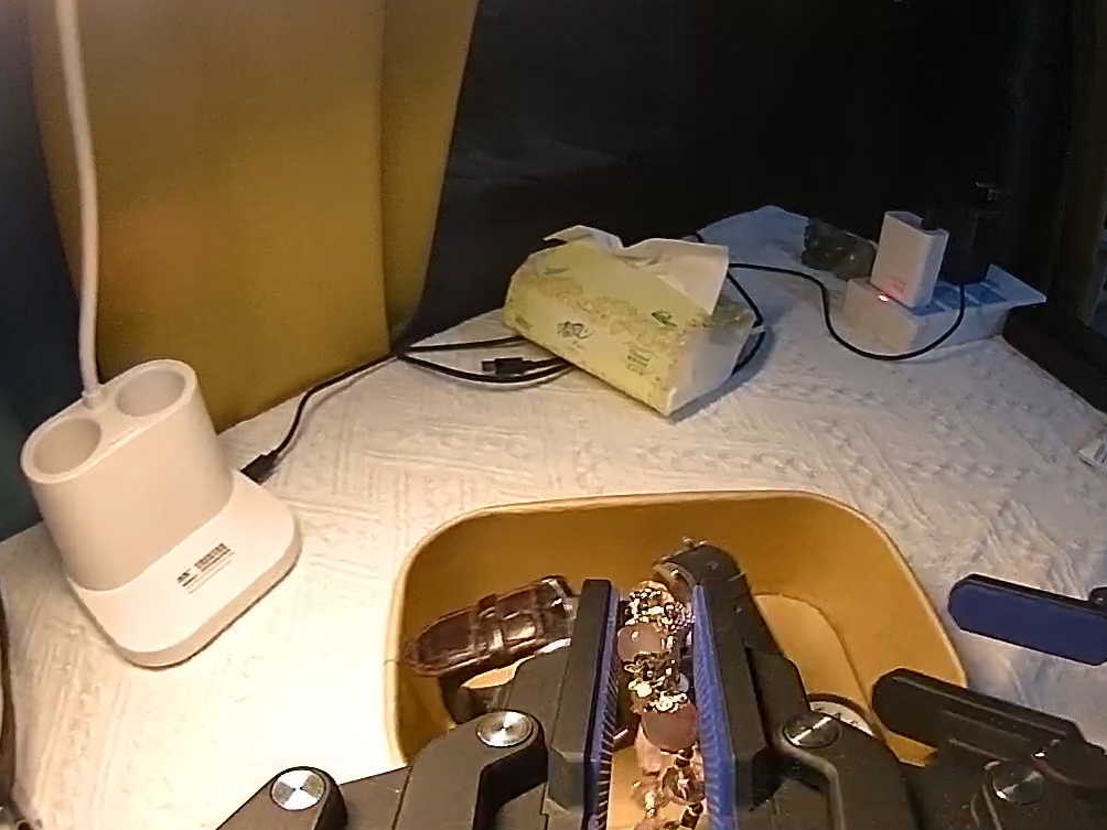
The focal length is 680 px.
[request] I'm wondering whether the tissue pack seen at [629, 329] is less wide than 200 mm.
[reply] yes
[request] What's the camera depth reading for the lit white desk lamp seen at [154, 516] in millimetres? A rough figure will do.
[reply] Close to 221 mm.
[request] What would a ruler say the tissue pack seen at [629, 329] is, lengthwise in millimetres? A rough figure will do.
[reply] Estimated 132 mm.
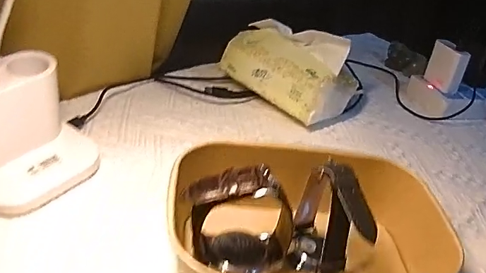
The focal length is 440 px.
[request] What's the camera depth reading for the tan box seen at [441, 262] in millimetres? A rough figure will do.
[reply] Close to 244 mm.
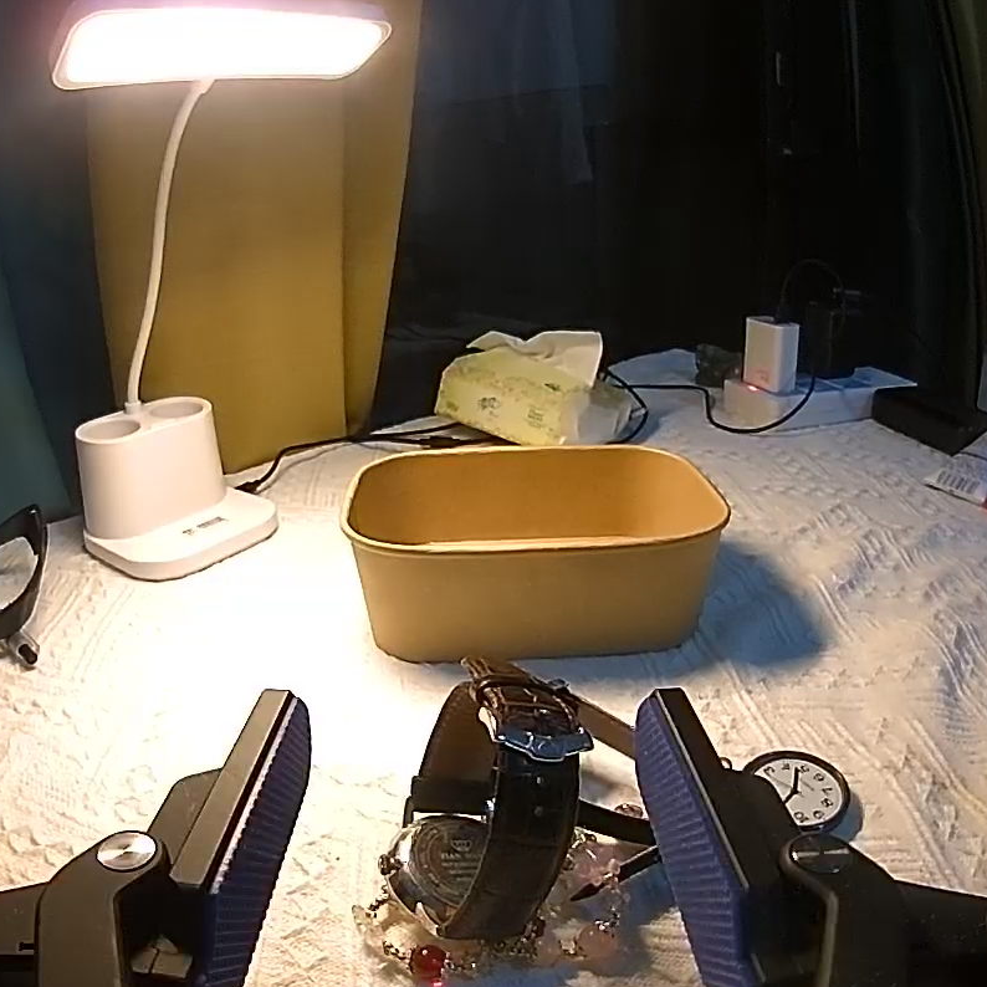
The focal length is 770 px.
[request] What's the camera depth reading for the box seen at [535, 550] in millimetres? A rough figure will do.
[reply] Close to 287 mm.
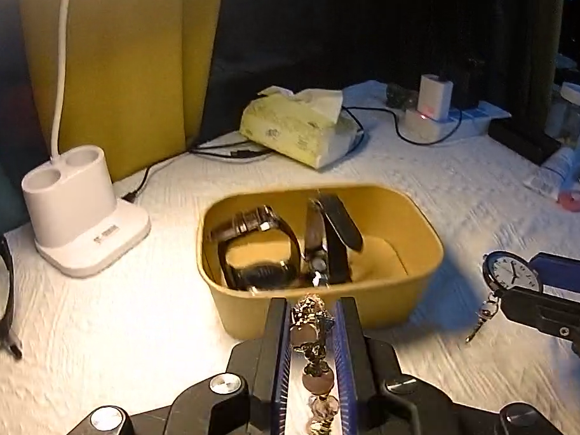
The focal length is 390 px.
[request] What's the camera depth reading for the lit white desk lamp seen at [87, 229] in millimetres? A rough figure will do.
[reply] Close to 321 mm.
